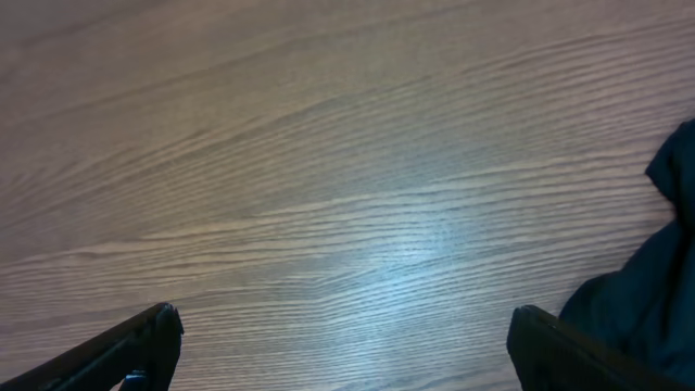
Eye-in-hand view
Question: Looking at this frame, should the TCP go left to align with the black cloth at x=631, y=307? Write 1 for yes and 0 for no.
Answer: 0

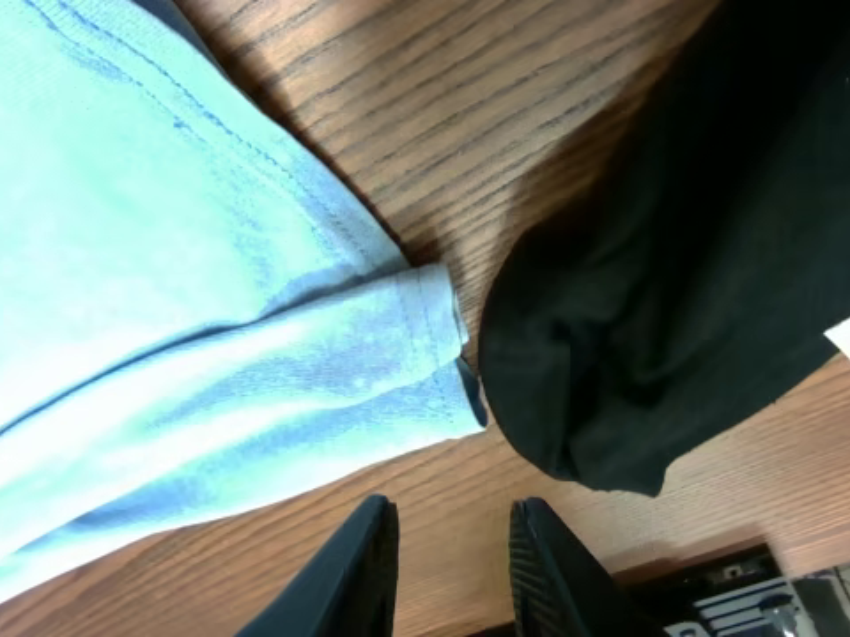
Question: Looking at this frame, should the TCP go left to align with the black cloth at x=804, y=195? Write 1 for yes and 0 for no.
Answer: 0

